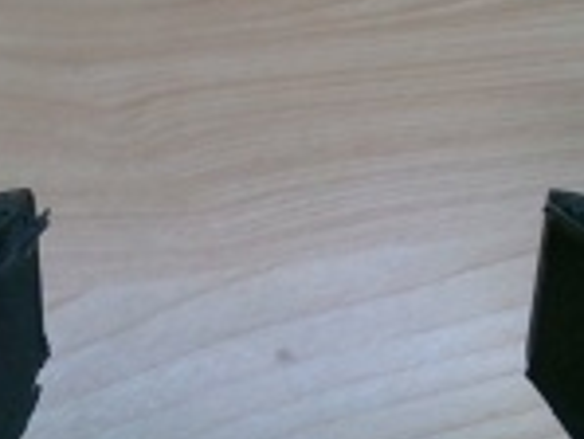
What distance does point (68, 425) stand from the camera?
0.150 metres

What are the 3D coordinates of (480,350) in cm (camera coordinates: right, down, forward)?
(3.9, 2.8, 18.5)

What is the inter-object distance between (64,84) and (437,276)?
0.316 ft

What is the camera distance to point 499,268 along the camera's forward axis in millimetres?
201

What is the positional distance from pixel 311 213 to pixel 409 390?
0.148ft

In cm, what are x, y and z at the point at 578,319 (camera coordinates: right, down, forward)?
(2.8, 1.0, 8.8)

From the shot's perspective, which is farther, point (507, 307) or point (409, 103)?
point (409, 103)

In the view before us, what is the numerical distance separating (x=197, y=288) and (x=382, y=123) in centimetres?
7.2

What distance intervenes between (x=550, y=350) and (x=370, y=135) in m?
0.126

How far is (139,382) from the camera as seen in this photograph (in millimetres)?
158

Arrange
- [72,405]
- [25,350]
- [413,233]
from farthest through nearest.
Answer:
[413,233] > [72,405] > [25,350]

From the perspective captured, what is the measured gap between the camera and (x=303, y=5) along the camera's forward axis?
0.238 m

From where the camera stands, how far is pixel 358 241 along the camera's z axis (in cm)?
19.3

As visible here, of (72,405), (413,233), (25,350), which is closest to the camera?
(25,350)

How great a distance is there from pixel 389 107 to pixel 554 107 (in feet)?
0.164

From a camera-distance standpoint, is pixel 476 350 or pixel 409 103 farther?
pixel 409 103

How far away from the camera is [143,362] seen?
0.161 m

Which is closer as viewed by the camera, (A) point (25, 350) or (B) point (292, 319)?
(A) point (25, 350)

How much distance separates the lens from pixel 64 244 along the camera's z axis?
0.560ft

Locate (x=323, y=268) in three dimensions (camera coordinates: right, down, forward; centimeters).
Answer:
(0.6, 1.1, 18.6)

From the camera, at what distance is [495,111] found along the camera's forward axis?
233 millimetres

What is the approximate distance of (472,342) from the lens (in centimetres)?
18.6

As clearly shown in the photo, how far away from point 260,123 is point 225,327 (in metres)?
0.058
